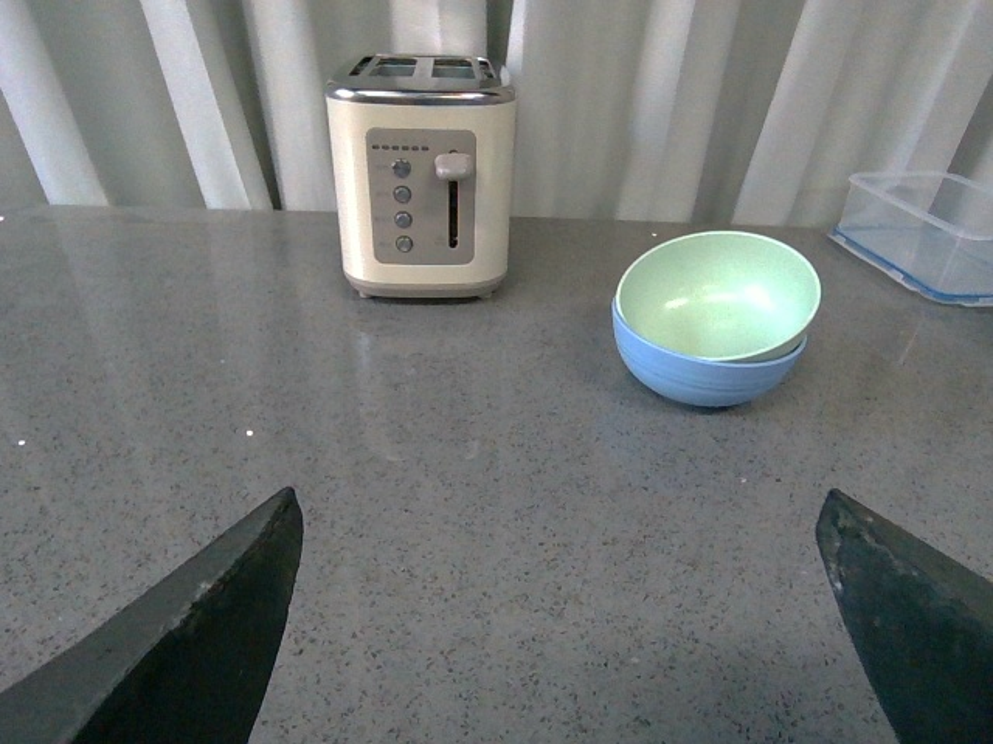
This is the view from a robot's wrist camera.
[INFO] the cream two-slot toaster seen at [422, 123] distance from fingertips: 17 inches
